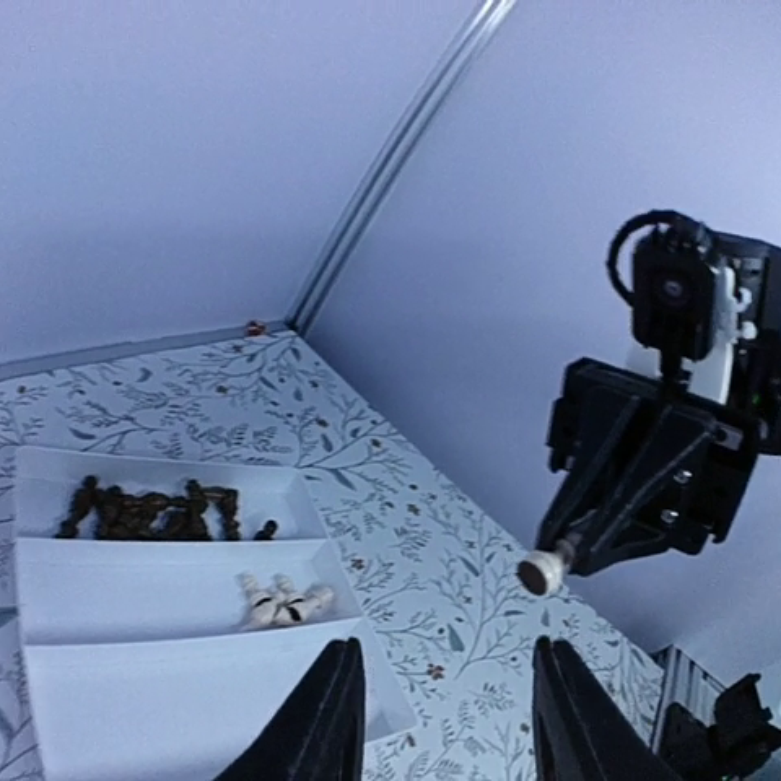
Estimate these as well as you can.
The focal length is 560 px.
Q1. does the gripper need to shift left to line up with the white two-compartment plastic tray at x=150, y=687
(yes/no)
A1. yes

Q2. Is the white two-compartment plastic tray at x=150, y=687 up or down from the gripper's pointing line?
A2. It's down in the gripper's frame.

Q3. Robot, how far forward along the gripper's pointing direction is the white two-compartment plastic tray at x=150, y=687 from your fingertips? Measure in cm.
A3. 11.6 centimetres in the pointing direction.

